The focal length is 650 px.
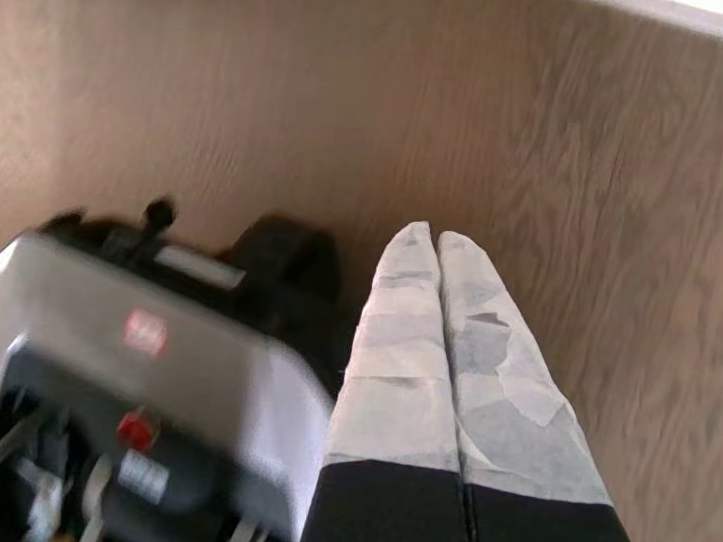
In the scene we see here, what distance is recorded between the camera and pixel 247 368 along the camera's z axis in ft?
1.380

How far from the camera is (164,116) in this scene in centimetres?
68.4

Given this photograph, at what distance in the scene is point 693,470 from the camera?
1.853 ft

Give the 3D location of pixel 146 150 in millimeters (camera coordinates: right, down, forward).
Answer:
(-232, -130, 704)

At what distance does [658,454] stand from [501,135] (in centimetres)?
32.0

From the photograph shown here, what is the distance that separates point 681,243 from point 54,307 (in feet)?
1.624

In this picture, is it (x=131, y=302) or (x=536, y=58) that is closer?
(x=131, y=302)

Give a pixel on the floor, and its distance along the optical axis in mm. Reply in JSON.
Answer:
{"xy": [450, 136], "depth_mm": 573}

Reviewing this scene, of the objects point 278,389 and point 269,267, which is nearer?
point 278,389

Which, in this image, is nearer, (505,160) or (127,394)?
(127,394)

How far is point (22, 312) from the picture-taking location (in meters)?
0.504

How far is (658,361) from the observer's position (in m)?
0.553

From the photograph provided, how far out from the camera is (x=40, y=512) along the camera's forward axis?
2.053 ft

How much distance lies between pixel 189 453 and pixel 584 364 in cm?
34.9

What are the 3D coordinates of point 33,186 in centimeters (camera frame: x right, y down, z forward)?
(-39.7, -10.2, 78.8)

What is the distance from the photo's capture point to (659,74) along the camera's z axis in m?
0.496

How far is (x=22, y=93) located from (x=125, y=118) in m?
0.148

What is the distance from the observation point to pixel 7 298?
19.97 inches
